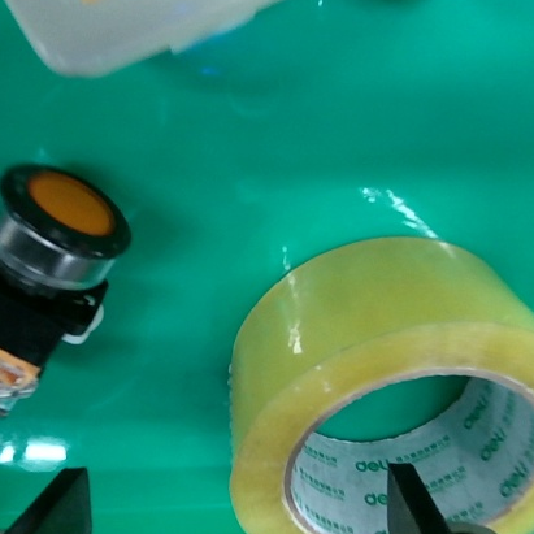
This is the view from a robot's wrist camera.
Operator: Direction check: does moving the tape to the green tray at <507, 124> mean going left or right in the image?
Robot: Right.
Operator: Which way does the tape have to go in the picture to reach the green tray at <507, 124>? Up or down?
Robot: Up.
